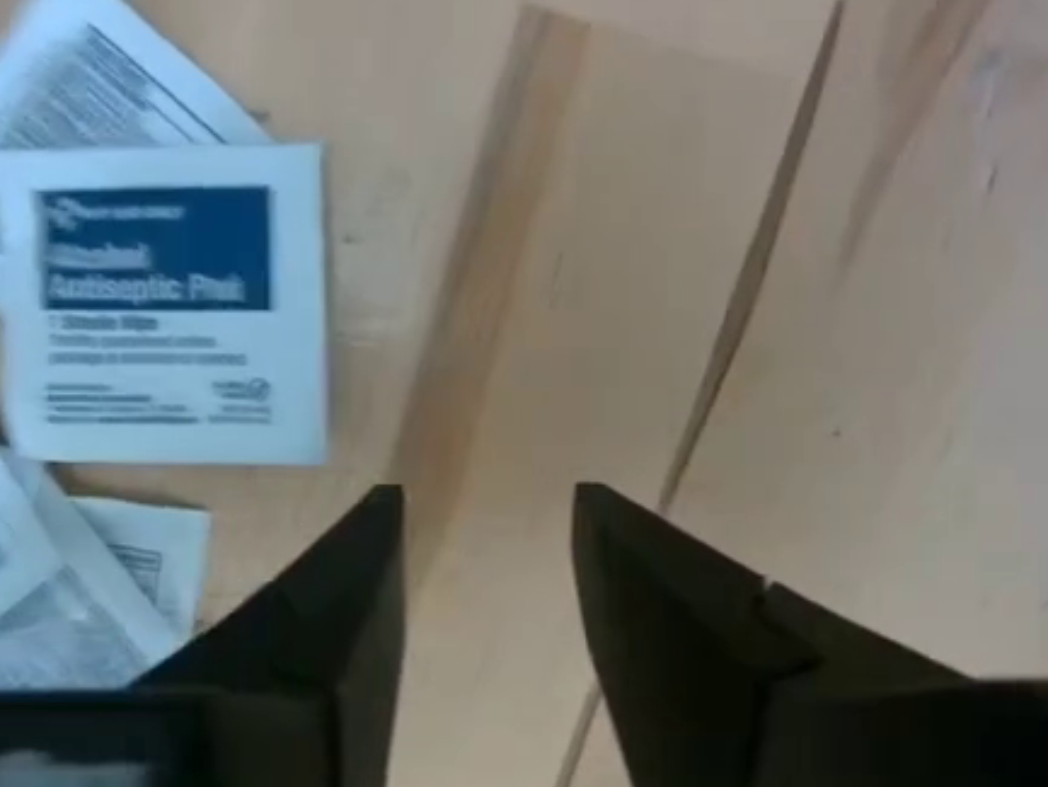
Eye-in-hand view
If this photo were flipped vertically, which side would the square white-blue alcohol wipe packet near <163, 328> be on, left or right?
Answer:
Left
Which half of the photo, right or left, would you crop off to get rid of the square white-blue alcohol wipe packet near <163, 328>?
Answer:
Left
